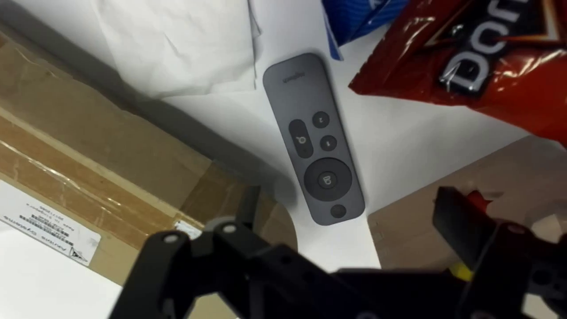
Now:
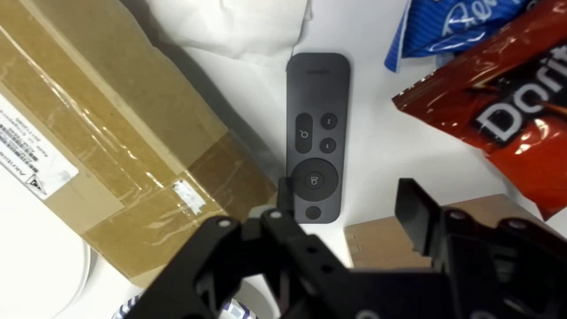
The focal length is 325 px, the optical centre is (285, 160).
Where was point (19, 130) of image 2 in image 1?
[46, 215]
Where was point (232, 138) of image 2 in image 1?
[218, 168]
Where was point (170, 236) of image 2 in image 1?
hidden
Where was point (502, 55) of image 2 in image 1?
[434, 5]
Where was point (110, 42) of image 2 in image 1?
[82, 121]
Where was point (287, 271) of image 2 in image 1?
on the gripper
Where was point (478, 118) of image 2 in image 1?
[442, 76]
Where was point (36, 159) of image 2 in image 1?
[67, 235]
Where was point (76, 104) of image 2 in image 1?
[73, 182]
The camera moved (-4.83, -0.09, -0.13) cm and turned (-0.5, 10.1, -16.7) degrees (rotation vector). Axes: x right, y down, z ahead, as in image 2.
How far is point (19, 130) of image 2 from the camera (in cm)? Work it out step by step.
In image 1: (46, 215)
Lens distortion: small
Corrected for the turn = (46, 215) rotated by (0.5, -10.1, 16.7) degrees = (-63, 129)
Shift in x = -63 - 19 = -82 px
Pixels from centre = -63 - 285 = -348 px
Depth = (focal length * move right - pixels from centre * move ahead) / shift = (325 * (-4.83) - (-348) * (-0.13)) / (-82) = (-1569.75 - 45.24) / (-82) = -1614.99 / (-82) = 19.7 cm
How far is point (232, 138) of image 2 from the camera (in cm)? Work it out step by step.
In image 1: (218, 168)
Lens distortion: small
Corrected for the turn = (218, 168) rotated by (0.5, -10.1, 16.7) degrees = (157, 136)
Shift in x = 157 - 232 = -75 px
Pixels from centre = 157 - 285 = -128 px
Depth = (focal length * move right - pixels from centre * move ahead) / shift = (325 * (-4.83) - (-128) * (-0.13)) / (-75) = (-1569.75 - 16.64) / (-75) = -1586.39 / (-75) = 21.2 cm
